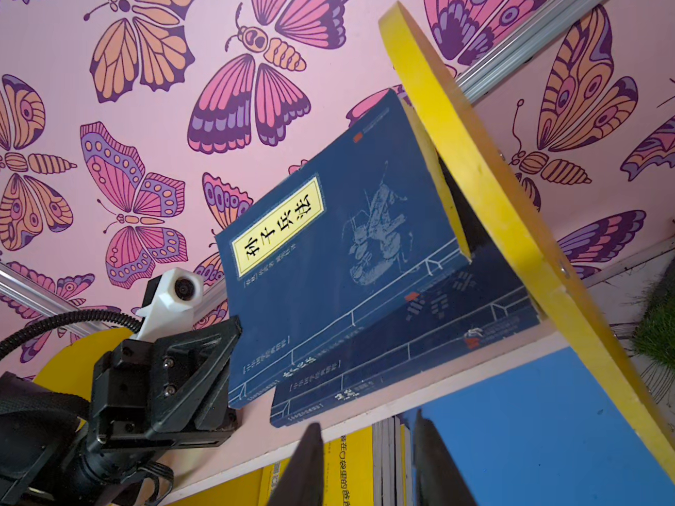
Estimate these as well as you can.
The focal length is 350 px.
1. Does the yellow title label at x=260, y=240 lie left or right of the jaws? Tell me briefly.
Going by the photo, left.
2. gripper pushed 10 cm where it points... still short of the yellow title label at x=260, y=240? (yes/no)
yes
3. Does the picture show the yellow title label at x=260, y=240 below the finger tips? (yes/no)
No.
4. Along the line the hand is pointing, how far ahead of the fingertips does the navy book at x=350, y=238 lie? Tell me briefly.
Approximately 12.4 cm.
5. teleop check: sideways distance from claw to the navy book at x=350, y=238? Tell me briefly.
Just about 1.2 cm left.
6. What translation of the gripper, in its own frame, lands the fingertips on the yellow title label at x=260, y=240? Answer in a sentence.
It's 8.4 cm left, 2.9 cm down and 17.6 cm forward in the gripper's frame.
